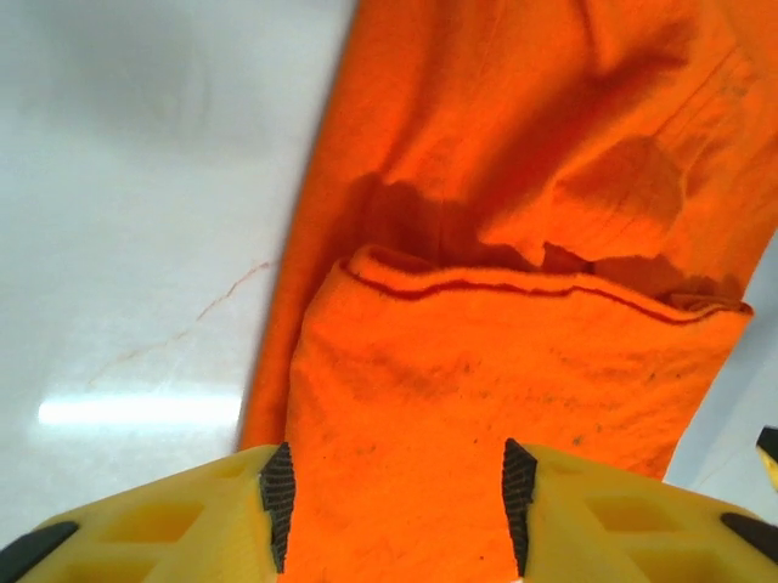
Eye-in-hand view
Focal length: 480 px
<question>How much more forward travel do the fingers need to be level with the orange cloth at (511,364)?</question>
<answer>About 11.0 cm along the axis.</answer>
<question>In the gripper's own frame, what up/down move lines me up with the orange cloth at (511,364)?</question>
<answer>Move the gripper 5.1 cm down.</answer>
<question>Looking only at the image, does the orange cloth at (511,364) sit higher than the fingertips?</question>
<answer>Yes.</answer>
